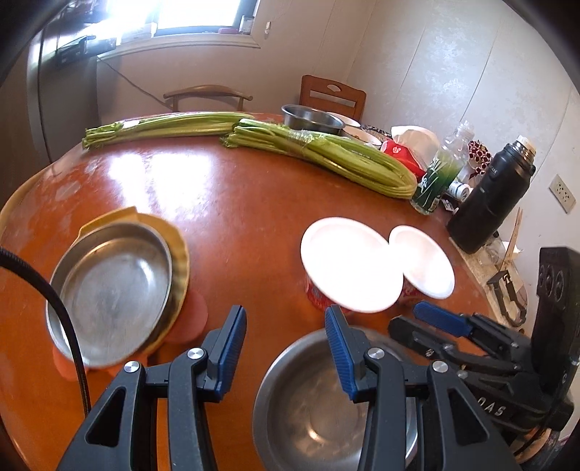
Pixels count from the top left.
(1) What is the depth value of point (304, 123)?
A: 22.8 cm
B: 44.6 cm
C: 11.7 cm
D: 6.0 cm
Solution: B
(2) I'm wondering how far point (219, 240) is from point (304, 123).
A: 36.4 cm
B: 68.4 cm
Solution: A
(3) Is point (219, 240) more in the foreground than point (364, 83)?
A: No
B: Yes
Solution: B
(4) what's the real distance point (364, 83) to point (302, 94)
A: 15.1 cm
B: 25.9 cm
C: 44.5 cm
D: 8.8 cm
Solution: C
(5) Checking: how far is point (300, 303) from point (118, 336)?
A: 35.5 cm
B: 72.2 cm
C: 8.6 cm
D: 17.5 cm
Solution: D
(6) What distance separates point (118, 336) from the camera?
A: 6.7 cm
B: 12.9 cm
C: 48.0 cm
D: 24.9 cm
Solution: B
(7) Who's farther from the camera here, point (300, 303) or point (273, 83)?
A: point (300, 303)
B: point (273, 83)
Solution: B
